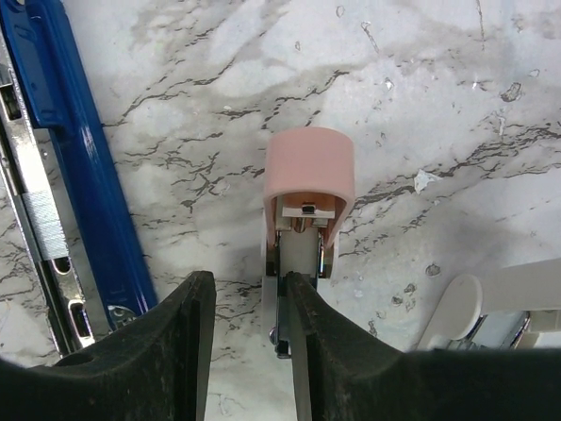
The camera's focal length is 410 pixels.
<question>Is the blue stapler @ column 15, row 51 on the gripper's line, within 0.05 metres? Yes or no?</question>
<answer>No.</answer>
<question>Tell me the distance between the camera and the blue stapler. Answer in meters.</question>
<answer>0.128 metres.</answer>
